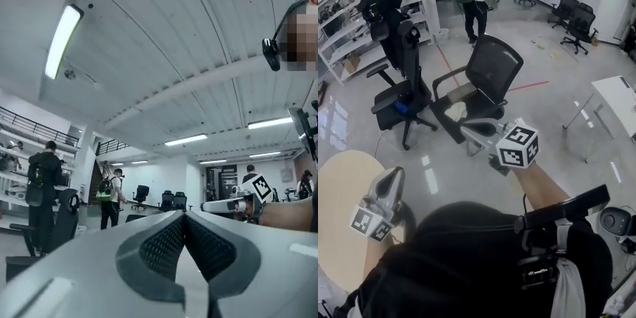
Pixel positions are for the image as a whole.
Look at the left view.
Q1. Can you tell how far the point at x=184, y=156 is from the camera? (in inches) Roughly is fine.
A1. Somewhere near 183 inches.

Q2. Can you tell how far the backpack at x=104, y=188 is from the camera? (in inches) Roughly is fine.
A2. Somewhere near 89 inches.

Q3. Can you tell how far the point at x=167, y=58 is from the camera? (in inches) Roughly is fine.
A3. Somewhere near 52 inches.

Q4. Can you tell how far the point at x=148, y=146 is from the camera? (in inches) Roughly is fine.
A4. Somewhere near 180 inches.

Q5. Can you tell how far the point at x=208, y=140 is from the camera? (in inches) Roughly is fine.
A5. Somewhere near 143 inches.

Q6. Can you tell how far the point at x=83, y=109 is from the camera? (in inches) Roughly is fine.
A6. Somewhere near 109 inches.

